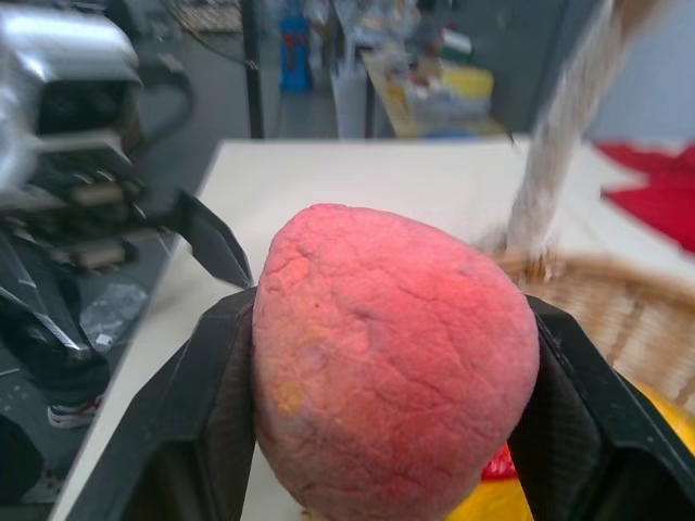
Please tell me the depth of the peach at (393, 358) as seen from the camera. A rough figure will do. Around 0.06 meters.
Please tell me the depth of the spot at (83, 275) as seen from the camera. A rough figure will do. Around 0.19 meters.
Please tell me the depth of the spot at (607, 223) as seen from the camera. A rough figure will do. Around 0.45 meters.
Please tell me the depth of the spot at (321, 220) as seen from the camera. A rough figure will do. Around 0.08 meters.
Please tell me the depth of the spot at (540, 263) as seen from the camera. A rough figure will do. Around 0.21 meters.
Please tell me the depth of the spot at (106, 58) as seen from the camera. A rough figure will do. Around 0.16 meters.
